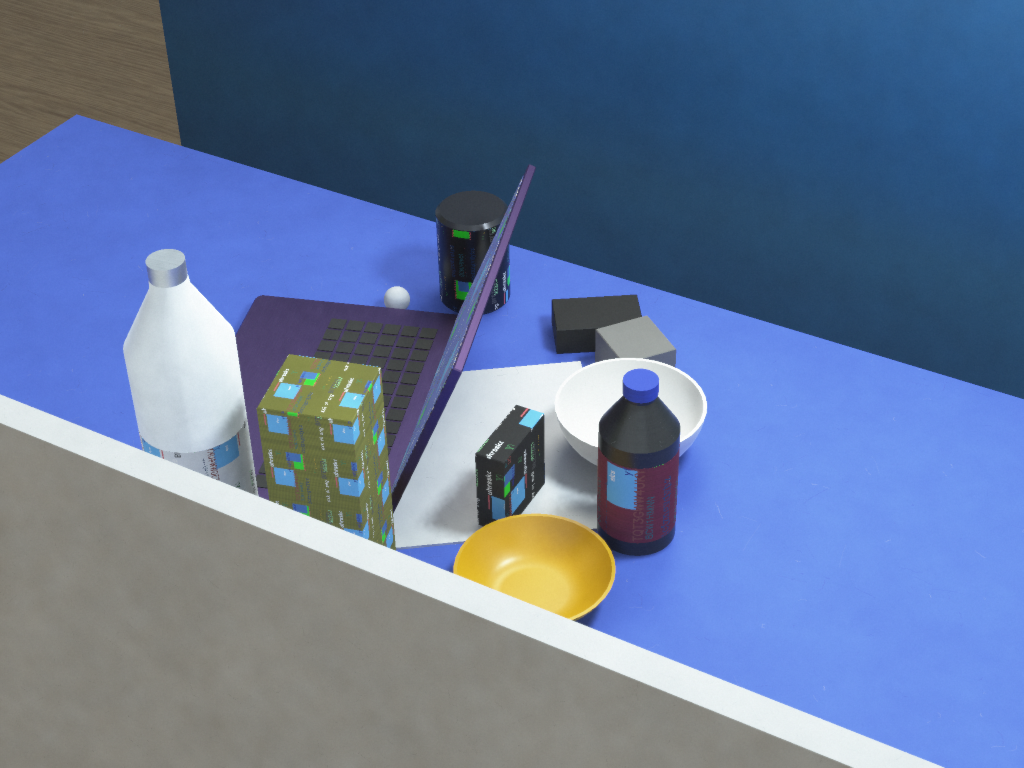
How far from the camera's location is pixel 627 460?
144.2 centimetres

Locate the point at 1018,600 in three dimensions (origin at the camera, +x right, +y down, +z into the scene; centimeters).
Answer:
(42.5, 18.2, 145.9)

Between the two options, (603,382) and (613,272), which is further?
(613,272)

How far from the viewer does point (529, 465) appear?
153.6 centimetres

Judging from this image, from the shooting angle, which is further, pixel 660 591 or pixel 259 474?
pixel 259 474

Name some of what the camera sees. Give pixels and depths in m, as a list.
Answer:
- box (588,318): 1.738 m

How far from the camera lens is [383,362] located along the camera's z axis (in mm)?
1712

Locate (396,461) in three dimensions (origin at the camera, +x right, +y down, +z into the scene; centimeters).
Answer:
(-10.6, 7.1, 159.4)

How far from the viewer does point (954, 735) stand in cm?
134.5

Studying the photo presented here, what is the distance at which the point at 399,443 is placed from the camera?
1614mm

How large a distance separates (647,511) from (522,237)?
74.0cm

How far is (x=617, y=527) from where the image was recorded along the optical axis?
1.49 m

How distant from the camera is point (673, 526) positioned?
151.2 centimetres

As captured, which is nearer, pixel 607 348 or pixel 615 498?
pixel 615 498

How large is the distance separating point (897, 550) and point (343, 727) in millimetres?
672

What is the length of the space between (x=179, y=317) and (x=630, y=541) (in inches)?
17.09

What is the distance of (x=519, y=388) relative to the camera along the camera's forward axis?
1696 mm

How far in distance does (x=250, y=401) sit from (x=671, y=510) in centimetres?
43.5
